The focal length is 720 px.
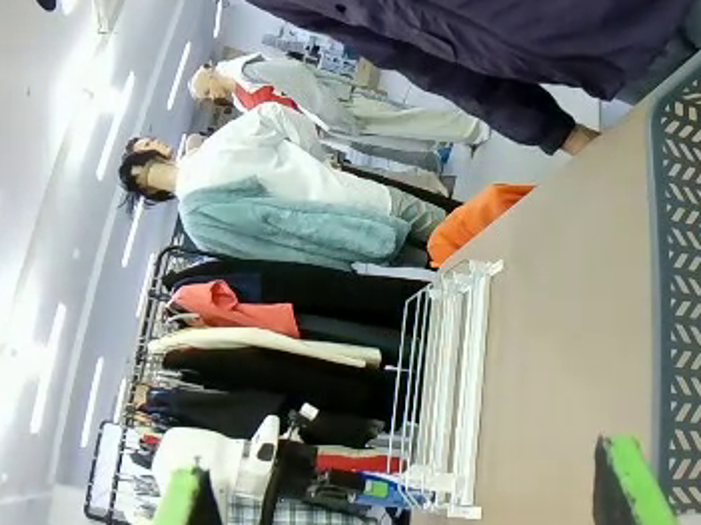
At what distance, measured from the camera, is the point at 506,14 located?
719 millimetres

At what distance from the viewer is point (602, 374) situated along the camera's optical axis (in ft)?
2.42

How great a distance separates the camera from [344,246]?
1880 millimetres

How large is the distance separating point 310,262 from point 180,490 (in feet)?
5.68

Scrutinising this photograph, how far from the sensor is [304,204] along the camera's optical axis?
6.072 ft

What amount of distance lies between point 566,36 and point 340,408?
1176mm

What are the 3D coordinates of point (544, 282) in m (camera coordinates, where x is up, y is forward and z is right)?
(-0.028, 0.930, 0.254)

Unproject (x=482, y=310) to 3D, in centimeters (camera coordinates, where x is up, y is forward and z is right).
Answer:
(-7.6, 111.3, 20.4)

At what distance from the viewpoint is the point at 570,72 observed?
0.79 metres

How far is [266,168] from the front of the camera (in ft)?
6.05

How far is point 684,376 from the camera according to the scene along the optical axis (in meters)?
0.44

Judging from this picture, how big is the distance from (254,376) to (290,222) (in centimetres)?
41.5

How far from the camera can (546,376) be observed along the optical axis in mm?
864

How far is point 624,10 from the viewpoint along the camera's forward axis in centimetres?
69.3

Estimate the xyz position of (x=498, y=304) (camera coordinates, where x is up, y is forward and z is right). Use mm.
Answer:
(-65, 1075, 222)
